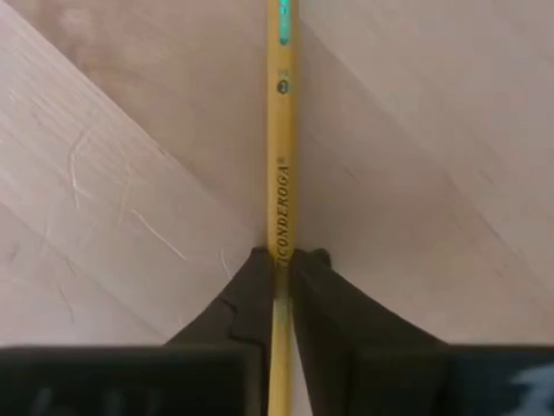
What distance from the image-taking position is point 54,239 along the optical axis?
0.345 ft

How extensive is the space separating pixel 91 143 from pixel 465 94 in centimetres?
9.6

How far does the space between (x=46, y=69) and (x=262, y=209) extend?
0.066 metres

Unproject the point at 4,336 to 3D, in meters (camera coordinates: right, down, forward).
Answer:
(-0.088, 0.041, 0.114)

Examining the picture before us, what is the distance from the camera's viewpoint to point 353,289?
0.258 feet

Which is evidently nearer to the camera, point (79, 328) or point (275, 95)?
point (275, 95)

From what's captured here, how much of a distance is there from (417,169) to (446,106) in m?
0.016

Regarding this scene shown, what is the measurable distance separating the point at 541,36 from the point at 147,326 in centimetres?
12.9

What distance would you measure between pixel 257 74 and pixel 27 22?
59 mm

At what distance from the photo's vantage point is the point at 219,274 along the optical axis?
0.356 ft

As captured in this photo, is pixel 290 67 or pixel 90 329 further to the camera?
pixel 90 329

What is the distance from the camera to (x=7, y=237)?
10.5 cm

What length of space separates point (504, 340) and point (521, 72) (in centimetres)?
7.5

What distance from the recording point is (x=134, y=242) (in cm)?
10.6

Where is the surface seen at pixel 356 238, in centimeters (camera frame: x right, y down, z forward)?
(2.1, 0.8, 10.5)

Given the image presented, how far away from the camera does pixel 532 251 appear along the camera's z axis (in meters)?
0.107

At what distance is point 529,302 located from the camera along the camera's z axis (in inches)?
4.40

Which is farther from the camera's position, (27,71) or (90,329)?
(90,329)

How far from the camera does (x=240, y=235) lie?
105 millimetres

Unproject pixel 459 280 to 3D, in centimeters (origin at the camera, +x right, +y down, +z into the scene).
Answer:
(5.1, 2.0, 11.0)

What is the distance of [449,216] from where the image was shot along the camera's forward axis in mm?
104
